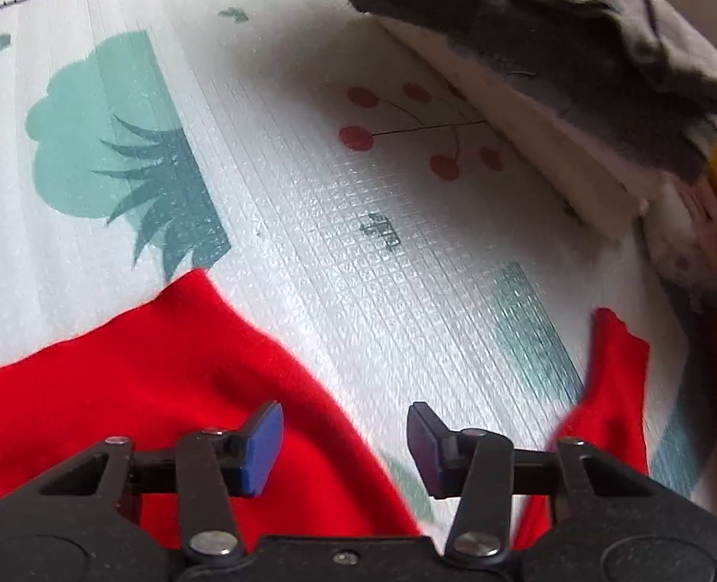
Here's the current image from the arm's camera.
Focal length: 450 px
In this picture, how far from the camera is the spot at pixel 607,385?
About 26.5 centimeters

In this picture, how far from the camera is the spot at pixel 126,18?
About 25.7 centimeters

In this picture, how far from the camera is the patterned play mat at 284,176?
About 24.5 centimeters

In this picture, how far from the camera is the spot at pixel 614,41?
About 20.8 centimeters

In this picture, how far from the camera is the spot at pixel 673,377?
About 31.0 centimeters

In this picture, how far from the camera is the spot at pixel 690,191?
About 32.4 centimeters

